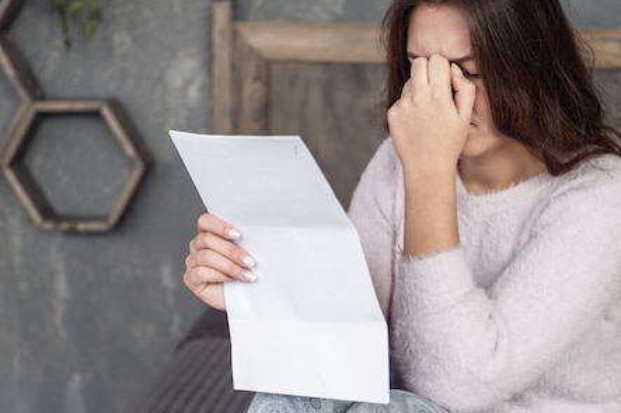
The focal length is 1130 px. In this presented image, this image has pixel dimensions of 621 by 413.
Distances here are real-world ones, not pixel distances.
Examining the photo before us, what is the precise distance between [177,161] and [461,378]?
1497mm

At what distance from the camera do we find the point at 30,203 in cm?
256

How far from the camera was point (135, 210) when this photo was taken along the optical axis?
2584 millimetres

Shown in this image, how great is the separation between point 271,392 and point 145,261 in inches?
60.8

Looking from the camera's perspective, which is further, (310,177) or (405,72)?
(405,72)

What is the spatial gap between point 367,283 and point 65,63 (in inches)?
64.5

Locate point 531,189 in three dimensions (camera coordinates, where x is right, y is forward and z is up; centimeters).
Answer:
(26, 130, 2)

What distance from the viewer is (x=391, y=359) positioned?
4.21ft

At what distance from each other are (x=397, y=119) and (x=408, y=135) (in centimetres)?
2

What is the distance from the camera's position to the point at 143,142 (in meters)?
2.54

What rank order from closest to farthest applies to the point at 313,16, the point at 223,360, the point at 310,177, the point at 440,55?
1. the point at 310,177
2. the point at 440,55
3. the point at 223,360
4. the point at 313,16

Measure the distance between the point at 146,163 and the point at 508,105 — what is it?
1.42 metres

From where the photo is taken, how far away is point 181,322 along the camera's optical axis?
2627 mm

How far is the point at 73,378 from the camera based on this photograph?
2.72m

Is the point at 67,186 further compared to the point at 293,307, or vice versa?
the point at 67,186

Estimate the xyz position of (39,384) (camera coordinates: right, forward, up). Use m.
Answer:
(-0.66, 2.74, -0.43)

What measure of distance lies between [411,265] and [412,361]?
0.35 ft

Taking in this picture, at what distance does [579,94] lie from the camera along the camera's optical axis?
4.17 ft

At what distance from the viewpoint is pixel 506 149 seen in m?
1.32

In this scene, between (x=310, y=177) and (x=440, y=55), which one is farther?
(x=440, y=55)

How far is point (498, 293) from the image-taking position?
1.18 meters

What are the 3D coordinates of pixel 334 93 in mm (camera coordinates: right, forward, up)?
(51, 2400, 242)

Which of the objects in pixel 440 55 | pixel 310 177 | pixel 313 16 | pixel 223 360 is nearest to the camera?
pixel 310 177
